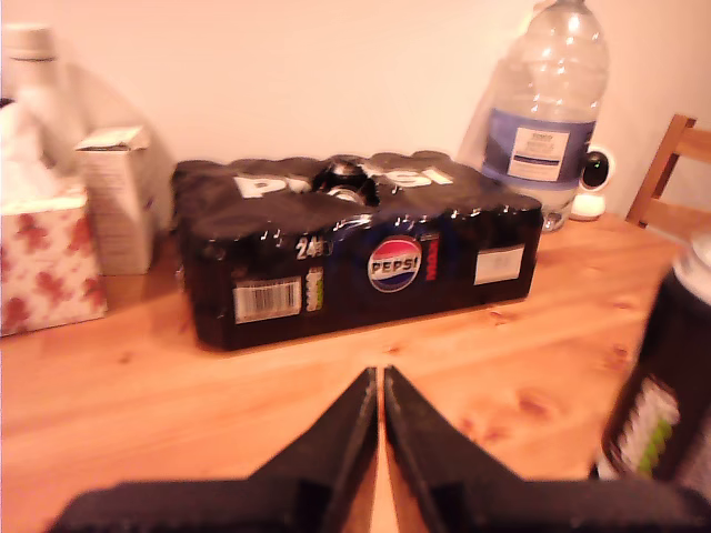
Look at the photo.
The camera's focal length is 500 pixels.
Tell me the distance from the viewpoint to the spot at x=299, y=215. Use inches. 19.5
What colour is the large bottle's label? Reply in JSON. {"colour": "blue"}
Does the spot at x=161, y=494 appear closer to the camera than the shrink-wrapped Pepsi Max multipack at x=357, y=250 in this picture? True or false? True
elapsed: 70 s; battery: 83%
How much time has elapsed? 70 seconds
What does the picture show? A multipack of Pepsi cans on a wooden table, with a tissue box, bottles and other items around it, seen from above a dark gripper.
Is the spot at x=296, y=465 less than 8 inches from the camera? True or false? True
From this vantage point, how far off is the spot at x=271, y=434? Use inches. 15.7
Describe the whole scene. A shrink-wrapped black pack of Pepsi cans sits on a wooden table against a pale wall, with a tissue box, a white carton and a white bottle to its left. Behind its right end are a large clear bottle with a blue label and a small white device with a dark round face, and part of a wooden chair shows at the right edge. A dark can stands blurred in the right foreground, and the dark gripper fingers are at the bottom.
